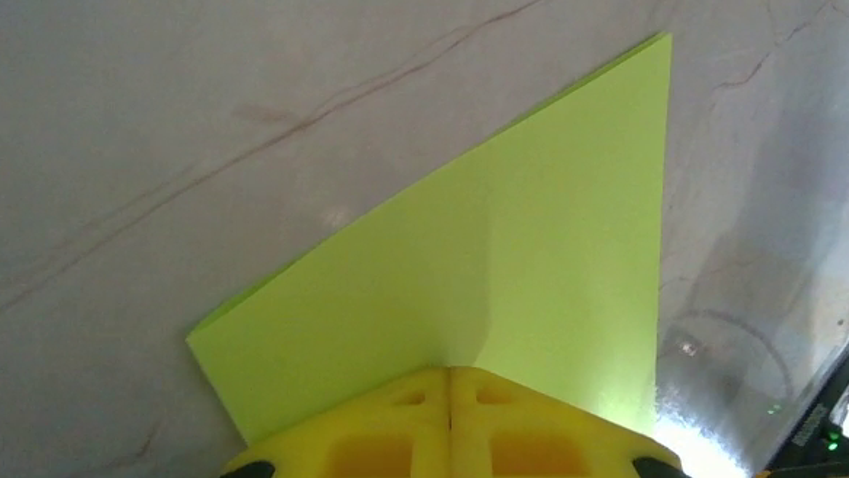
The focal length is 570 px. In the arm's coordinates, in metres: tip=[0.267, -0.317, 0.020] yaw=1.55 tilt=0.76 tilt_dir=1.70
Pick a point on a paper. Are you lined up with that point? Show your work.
Paper: at (513, 264)
Going straight down, the gripper lands at: (441, 393)
Gap right in the picture ≈ 0.016 m
Gap up in the picture ≈ 0.018 m
Picture right, in the arm's axes = (cos(yaw), sin(yaw)) = (cos(1.55), sin(1.55)) = (0.021, 1.000)
Picture up, in the arm's axes = (-sin(yaw), cos(yaw)) = (-1.000, 0.021)
Move = gap right * picture right + gap up * picture up = 0.016 * (0.021, 1.000) + 0.018 * (-1.000, 0.021) = (-0.018, 0.016) m
Goal = tip + move = (0.267, -0.317) + (-0.018, 0.016) = (0.249, -0.301) m
Length of the move = sqrt((-0.018)^2 + 0.016^2) = 0.024 m
Lined up (within 0.02 m)? 0.024 >= 0.02, so no
